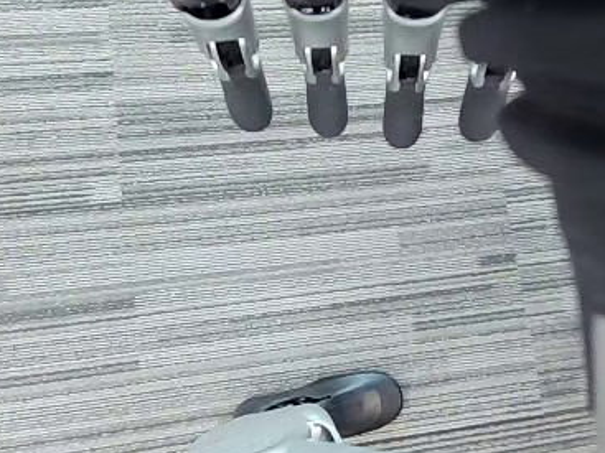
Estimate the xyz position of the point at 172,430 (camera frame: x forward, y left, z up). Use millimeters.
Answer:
(515, 126, -201)

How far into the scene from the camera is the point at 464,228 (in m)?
0.550

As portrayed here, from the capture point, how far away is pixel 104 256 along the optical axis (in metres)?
0.539

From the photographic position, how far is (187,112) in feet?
1.846

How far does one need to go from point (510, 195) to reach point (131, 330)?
16.73 inches

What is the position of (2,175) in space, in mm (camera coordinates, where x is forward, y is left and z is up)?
(548, 299, 51)

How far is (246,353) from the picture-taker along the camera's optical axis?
0.526m

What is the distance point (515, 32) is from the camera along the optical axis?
0.058m

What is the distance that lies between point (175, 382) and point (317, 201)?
233mm

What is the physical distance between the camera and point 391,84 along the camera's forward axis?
0.595 ft

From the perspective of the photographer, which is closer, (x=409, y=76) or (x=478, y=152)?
(x=409, y=76)

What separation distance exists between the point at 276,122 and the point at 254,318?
0.211 meters

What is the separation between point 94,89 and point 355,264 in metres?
0.328

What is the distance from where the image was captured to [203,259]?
1.774 ft

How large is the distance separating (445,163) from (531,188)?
100 mm

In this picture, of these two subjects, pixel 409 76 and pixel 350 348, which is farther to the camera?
pixel 350 348

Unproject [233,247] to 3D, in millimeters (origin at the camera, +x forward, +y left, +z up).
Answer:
(543, 71, -23)

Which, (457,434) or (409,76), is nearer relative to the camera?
(409,76)

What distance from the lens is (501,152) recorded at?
565 mm

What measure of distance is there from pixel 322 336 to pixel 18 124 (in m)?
0.378

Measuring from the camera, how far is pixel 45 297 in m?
0.532
